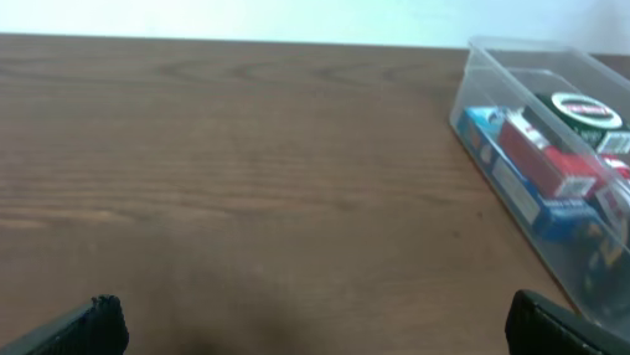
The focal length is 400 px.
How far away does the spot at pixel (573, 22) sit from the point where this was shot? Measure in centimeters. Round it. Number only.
67
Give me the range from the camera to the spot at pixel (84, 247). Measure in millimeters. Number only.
284
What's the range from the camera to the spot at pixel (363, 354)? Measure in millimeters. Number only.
251
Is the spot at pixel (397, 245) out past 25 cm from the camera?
Yes
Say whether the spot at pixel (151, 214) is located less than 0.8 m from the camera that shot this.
Yes
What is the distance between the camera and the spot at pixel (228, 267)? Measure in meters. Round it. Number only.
0.29
